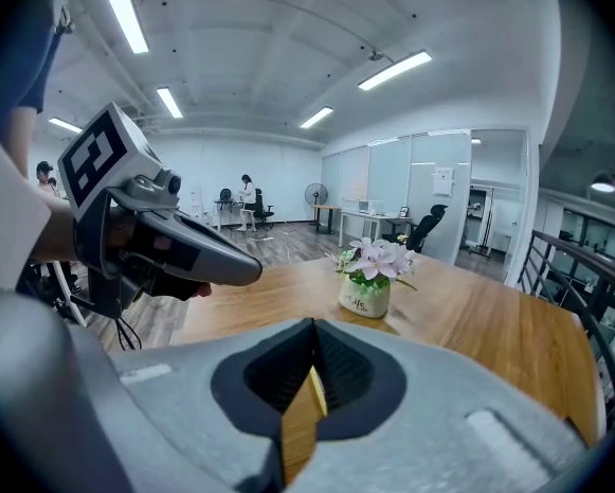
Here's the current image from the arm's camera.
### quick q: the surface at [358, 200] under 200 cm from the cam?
Nope.

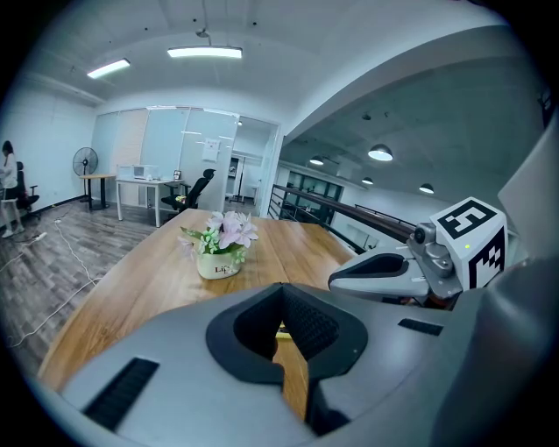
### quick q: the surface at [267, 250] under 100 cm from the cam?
Yep.

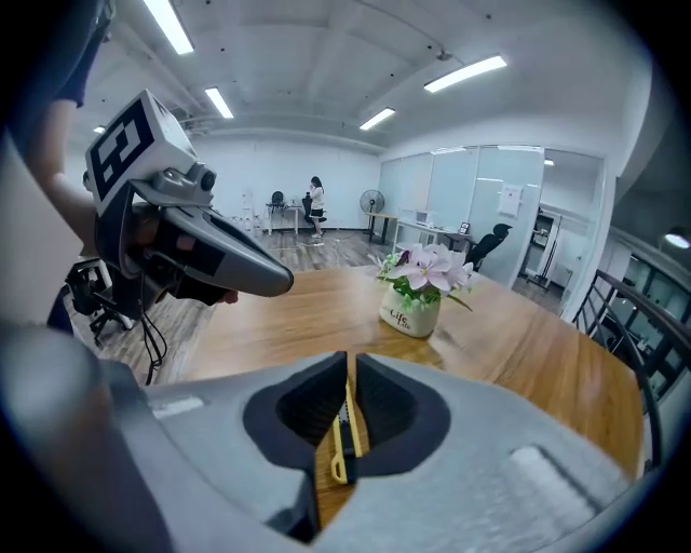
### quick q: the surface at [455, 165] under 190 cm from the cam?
Nope.

